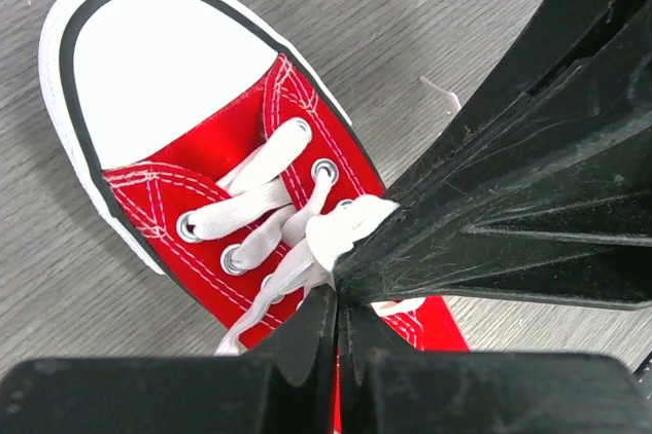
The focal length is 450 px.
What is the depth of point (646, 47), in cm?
6.9
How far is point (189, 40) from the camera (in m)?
0.129
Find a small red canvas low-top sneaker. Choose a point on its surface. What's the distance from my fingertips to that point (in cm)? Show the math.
Where the fingertips would meet: at (334, 286), depth ≈ 14.9 cm
Small red canvas low-top sneaker: at (227, 174), depth ≈ 13.8 cm
Forward = object depth − fingertip depth = 13.8 − 14.9 = -1.1 cm
Right of the fingertips ≈ -3.3 cm
Down from the fingertips ≈ -3.6 cm
Distance = √(forward² + right² + down²) = √((-1.1)² + (-3.3)² + (-3.6)²) = 5.0 cm
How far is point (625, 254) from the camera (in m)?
0.110
